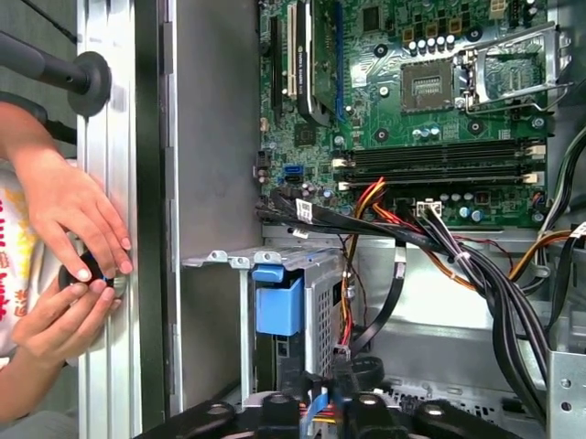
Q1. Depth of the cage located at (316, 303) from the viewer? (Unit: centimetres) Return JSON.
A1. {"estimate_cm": 22.5}

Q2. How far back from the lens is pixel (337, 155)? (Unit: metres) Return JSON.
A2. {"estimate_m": 0.316}

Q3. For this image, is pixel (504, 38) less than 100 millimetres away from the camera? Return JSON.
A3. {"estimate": false}

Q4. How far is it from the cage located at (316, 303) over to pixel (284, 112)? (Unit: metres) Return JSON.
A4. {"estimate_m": 0.204}

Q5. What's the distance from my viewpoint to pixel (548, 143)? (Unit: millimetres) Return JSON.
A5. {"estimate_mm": 279}

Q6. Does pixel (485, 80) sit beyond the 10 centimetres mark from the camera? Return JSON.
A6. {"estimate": true}

